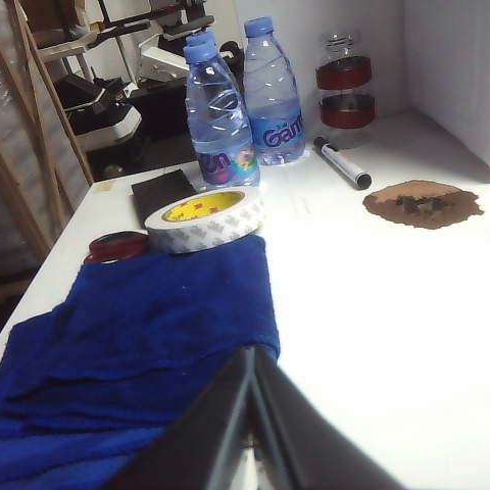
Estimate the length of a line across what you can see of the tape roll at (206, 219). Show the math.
Physical span ~ 10.9 cm
Opposite edges: (149, 237), (263, 203)
Span in the image = sqrt((263 - 149)**2 + (237 - 203)**2) = 119 px
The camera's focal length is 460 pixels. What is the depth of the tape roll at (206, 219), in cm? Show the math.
Depth = focal length * physical span / span in the image = 460 * 10.9 / 119 = 42.1 cm
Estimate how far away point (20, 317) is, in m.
0.397
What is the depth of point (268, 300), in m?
0.329
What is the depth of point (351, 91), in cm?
55.8
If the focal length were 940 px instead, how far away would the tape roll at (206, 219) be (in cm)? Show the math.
Depth = focal length * physical span / span in the image = 940 * 10.9 / 119 = 86.1 cm
